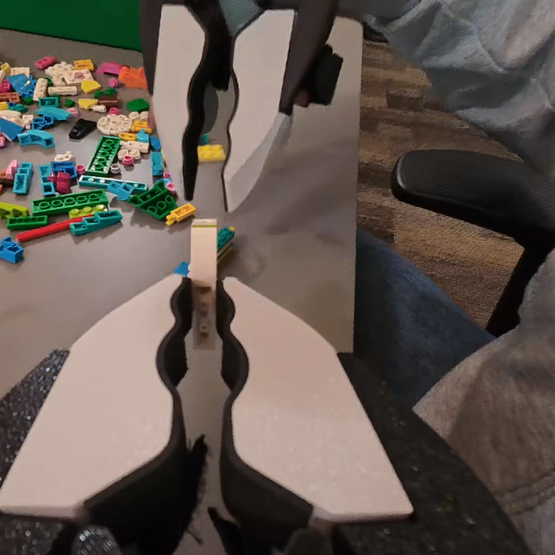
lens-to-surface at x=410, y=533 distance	6.2 centimeters
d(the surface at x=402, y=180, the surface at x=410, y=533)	36.2 centimeters
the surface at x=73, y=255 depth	23.5 centimeters
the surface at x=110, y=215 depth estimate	25.9 centimeters
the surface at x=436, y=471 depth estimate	7.3 centimeters
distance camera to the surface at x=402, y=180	39.4 centimeters
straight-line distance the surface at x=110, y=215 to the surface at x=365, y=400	22.4 centimeters
